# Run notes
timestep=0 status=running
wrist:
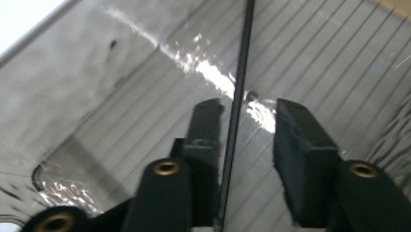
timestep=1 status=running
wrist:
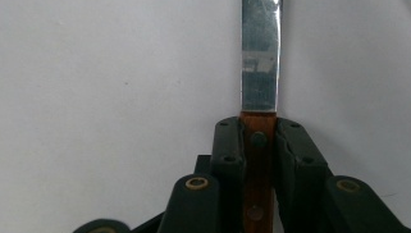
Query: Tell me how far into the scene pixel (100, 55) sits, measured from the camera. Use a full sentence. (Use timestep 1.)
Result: Pixel (100, 55) has a depth from the camera of 0.108 metres.
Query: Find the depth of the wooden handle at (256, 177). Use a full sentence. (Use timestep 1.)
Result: Relative to the camera, the wooden handle at (256, 177) sits at a depth of 0.088 metres.
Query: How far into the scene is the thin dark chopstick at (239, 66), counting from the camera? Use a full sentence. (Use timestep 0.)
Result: From the lens, the thin dark chopstick at (239, 66) is about 0.193 metres away.
